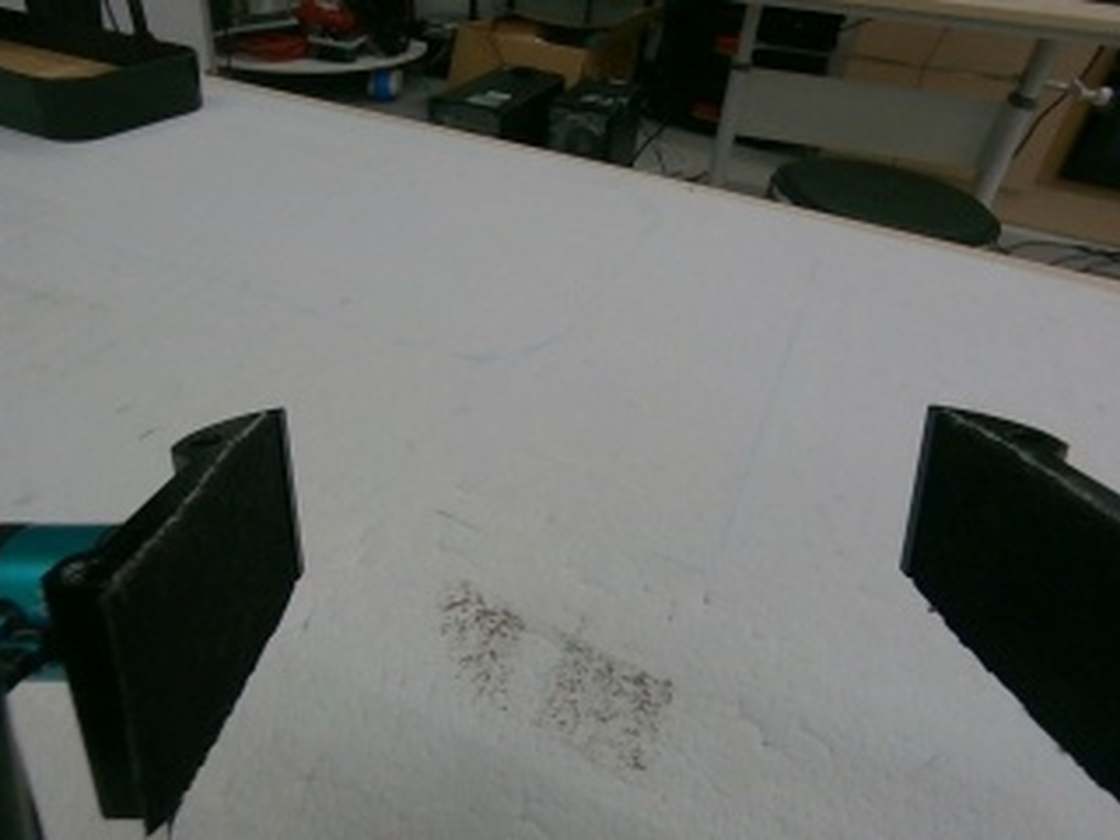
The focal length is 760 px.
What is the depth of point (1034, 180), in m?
2.157
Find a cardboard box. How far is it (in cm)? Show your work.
Position in the image: (579, 54)
Endpoints: (451, 56), (637, 47)
Apparent span = sqrt((637 - 451)^2 + (56 - 47)^2) = 186 px
Physical span: about 64.2 cm
Depth = focal length * physical span / apparent span = 760 * 64.2 / 186 = 262.3 cm
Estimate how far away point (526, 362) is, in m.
0.242
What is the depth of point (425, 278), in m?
0.282
